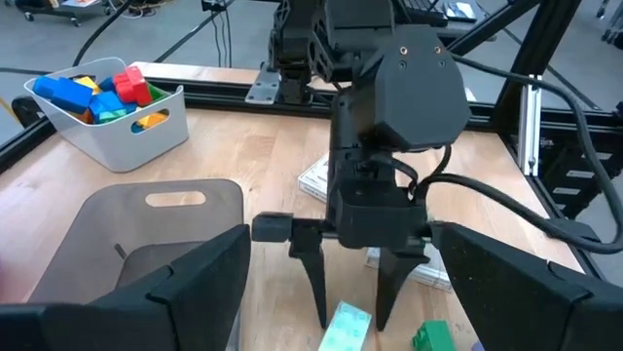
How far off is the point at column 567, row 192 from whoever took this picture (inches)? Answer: I'd estimate 23.1 inches.
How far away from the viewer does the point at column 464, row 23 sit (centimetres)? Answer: Depth: 76.3 centimetres.
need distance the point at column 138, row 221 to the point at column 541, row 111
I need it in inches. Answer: Roughly 25.4 inches in a straight line.
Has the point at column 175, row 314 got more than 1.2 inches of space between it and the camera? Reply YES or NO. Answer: YES
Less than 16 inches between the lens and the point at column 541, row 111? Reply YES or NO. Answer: NO
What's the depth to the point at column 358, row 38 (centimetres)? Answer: Estimated at 25.6 centimetres.
